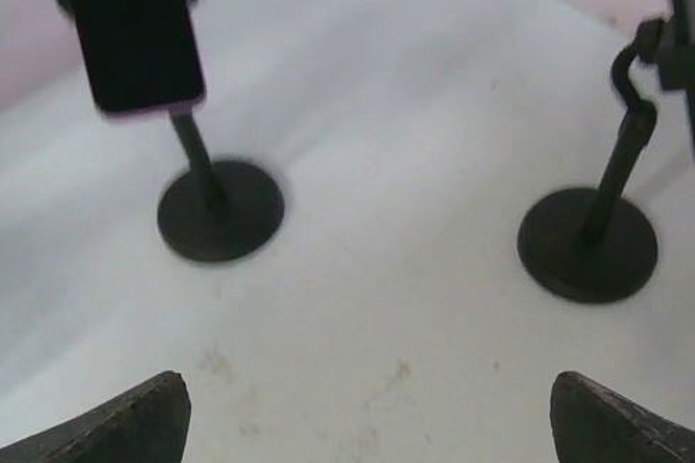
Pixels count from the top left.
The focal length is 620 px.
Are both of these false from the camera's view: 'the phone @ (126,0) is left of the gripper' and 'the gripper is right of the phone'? no
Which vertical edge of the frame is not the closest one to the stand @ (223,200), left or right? right
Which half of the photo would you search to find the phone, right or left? left
